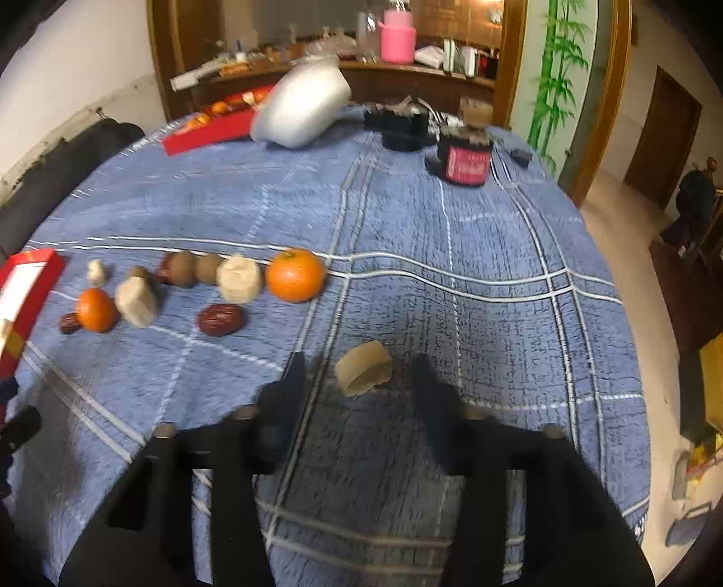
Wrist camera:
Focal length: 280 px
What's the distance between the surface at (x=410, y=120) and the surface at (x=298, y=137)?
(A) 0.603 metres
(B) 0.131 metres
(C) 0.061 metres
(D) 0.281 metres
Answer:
(B)
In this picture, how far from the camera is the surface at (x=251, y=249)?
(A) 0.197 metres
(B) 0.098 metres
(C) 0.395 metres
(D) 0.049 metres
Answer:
(A)
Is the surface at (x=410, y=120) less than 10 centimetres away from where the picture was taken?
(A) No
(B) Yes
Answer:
(A)
